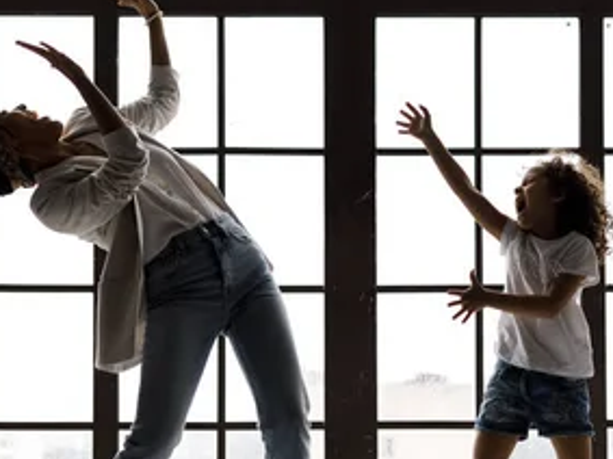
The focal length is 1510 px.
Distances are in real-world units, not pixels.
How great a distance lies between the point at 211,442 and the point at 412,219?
86 centimetres

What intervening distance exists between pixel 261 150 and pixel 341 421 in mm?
811

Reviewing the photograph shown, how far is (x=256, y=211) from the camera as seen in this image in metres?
4.39

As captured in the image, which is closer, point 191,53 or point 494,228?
point 494,228

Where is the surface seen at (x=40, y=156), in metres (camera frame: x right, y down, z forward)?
(-0.61, -0.17, 3.50)

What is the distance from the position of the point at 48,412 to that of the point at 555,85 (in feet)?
5.69

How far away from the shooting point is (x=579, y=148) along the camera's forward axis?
4331 millimetres

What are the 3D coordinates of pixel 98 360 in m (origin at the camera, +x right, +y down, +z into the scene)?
(-0.49, 0.31, 3.65)

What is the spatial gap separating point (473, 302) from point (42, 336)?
1.46 meters

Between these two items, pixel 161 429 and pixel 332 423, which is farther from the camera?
pixel 332 423

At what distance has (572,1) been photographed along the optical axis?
435cm

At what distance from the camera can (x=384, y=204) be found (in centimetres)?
437

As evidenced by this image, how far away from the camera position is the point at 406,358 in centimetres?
434

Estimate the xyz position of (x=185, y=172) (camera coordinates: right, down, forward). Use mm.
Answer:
(-289, -137, 3643)

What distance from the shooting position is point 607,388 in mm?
4324

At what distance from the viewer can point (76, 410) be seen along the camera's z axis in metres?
4.36

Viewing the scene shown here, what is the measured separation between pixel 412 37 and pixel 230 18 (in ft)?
1.74

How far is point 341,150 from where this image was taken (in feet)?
14.2

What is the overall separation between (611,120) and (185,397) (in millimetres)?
1610

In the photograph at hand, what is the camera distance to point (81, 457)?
4356 millimetres

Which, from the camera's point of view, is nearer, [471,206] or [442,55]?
[471,206]
